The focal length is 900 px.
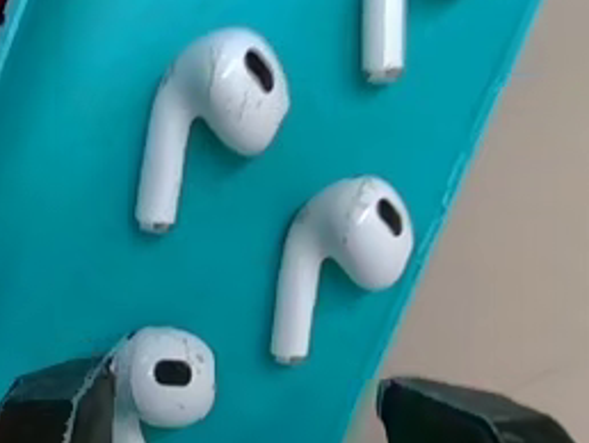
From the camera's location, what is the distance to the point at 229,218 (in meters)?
0.137

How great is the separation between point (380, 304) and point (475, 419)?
0.063 m

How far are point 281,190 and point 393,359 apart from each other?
0.107ft

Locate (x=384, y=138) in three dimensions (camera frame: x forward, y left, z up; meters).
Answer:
(0.143, -0.013, 0.012)

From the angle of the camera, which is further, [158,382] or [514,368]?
[514,368]

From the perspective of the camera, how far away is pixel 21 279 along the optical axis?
128mm

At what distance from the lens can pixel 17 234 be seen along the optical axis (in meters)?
0.127

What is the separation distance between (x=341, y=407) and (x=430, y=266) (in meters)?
0.026

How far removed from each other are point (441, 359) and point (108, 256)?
2.22 inches

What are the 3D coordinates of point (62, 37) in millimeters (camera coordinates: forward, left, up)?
(127, 32, 25)

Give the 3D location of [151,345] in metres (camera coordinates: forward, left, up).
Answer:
(0.128, 0.021, -0.018)

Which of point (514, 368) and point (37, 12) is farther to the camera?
point (514, 368)

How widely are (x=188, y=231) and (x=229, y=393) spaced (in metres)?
0.026

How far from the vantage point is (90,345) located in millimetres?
132

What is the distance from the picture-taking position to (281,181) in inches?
5.48

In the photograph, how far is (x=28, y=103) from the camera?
0.415ft

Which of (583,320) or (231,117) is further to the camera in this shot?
(583,320)

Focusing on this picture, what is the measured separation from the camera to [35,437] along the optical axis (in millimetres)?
73

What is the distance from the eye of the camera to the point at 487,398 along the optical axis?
0.091 m

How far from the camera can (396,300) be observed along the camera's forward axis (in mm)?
145

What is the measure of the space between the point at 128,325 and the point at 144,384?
0.43 inches
